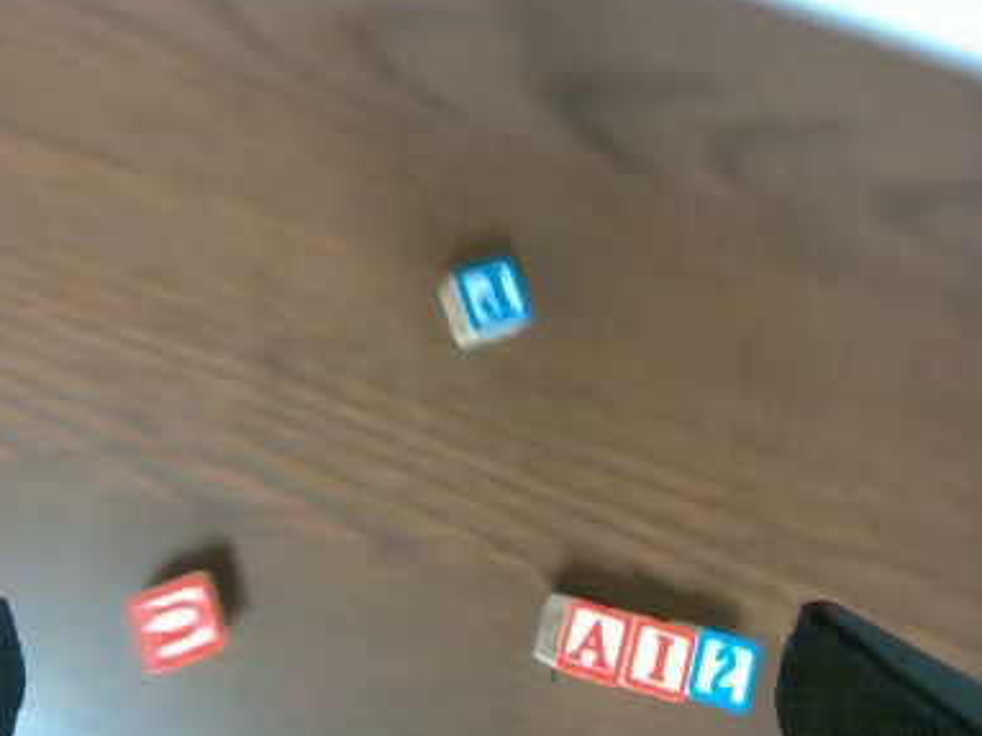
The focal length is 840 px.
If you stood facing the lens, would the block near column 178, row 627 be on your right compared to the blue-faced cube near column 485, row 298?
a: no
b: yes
b: yes
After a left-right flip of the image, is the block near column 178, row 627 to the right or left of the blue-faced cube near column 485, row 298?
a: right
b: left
a: right
